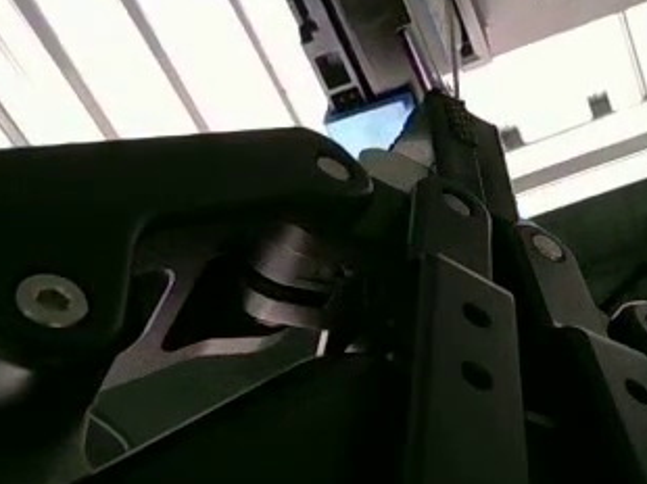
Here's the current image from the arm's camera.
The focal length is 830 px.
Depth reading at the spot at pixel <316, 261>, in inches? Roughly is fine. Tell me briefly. Roughly 4 inches from the viewpoint.
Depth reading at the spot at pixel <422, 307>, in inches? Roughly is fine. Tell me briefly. Roughly 4 inches from the viewpoint.
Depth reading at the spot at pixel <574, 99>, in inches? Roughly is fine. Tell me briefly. Roughly 13 inches from the viewpoint.
